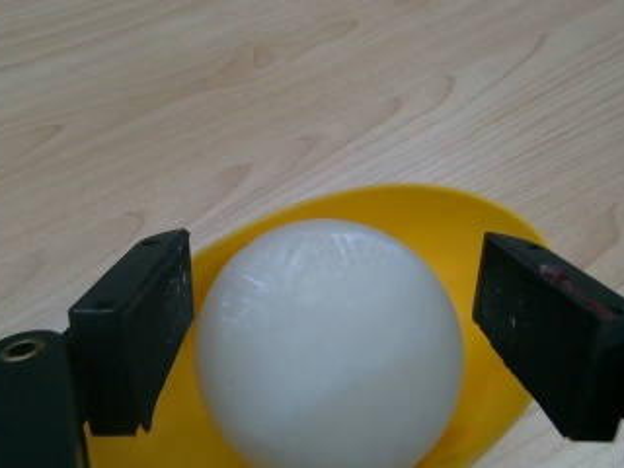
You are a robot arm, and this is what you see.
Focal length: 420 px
Q: please estimate depth for point [541, 209]
[centimeters] Number only.
A: 18.9
Q: Give me the depth of point [599, 320]. [centimeters] Number only.
A: 6.7
Q: Does point [197, 78] lie beyond 50 centimetres of the camera? Reply YES or NO.
A: NO.
Q: Order point [10, 256] and point [86, 18] by distance to the camera: which is closest?
A: point [10, 256]
Q: Depth to point [4, 53], please. [centimeters] Number only.
A: 21.1
